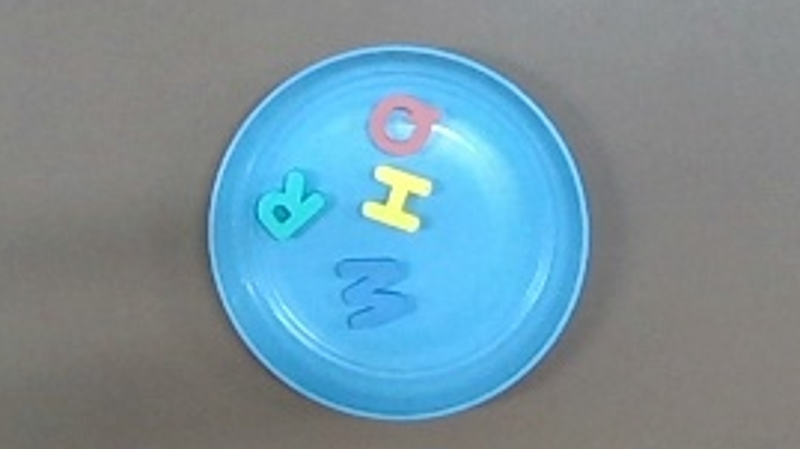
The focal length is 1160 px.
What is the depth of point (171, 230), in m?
0.625
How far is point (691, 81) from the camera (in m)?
0.606
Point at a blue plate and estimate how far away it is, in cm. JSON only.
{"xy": [510, 328], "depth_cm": 61.6}
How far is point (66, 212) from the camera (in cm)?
62.6
